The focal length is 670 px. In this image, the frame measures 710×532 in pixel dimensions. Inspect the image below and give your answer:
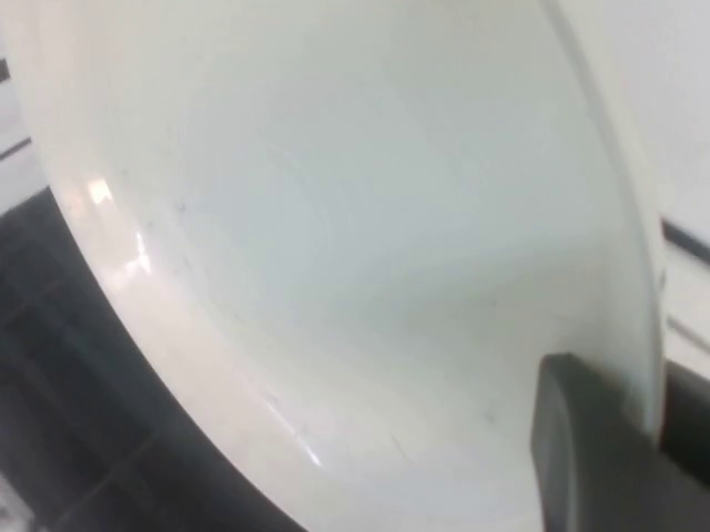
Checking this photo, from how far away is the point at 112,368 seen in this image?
1.309ft

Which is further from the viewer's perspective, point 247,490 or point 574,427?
point 247,490

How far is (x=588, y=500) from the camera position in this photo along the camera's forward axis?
7.2 centimetres

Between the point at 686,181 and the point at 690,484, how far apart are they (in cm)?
48.6

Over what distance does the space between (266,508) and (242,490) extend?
0.055 ft

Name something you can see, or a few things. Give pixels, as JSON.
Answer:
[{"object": "plate", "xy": [334, 245]}]

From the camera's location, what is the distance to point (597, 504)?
0.070 metres

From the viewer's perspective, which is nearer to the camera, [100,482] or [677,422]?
[677,422]

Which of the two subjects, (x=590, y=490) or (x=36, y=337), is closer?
(x=590, y=490)

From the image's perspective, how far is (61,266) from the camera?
44.1cm

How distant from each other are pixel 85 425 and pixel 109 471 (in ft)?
0.104

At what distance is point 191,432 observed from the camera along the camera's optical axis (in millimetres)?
376

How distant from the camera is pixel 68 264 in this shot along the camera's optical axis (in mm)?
441

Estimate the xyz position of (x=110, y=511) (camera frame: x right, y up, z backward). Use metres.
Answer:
(-0.124, -0.126, -0.357)

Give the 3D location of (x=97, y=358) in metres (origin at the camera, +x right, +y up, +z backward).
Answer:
(-0.149, -0.051, -0.403)

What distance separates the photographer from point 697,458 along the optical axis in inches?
3.49

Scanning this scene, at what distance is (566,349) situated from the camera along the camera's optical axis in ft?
0.398

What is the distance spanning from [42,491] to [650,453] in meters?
0.364
